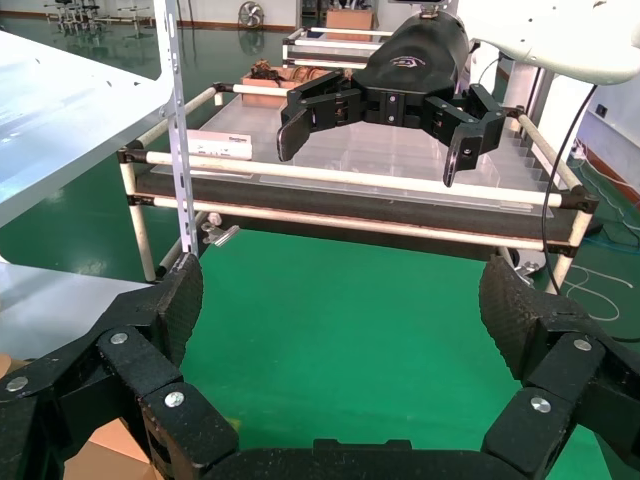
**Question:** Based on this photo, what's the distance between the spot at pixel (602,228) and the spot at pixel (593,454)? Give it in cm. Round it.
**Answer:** 250 centimetres

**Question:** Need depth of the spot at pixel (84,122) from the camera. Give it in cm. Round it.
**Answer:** 56 centimetres

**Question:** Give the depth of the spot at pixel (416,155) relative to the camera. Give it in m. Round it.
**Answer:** 1.33 metres

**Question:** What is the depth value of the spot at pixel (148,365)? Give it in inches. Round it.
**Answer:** 4 inches

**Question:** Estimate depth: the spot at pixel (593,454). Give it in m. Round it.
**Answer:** 0.52 metres

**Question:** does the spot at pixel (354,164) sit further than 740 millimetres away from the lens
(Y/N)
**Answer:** Y

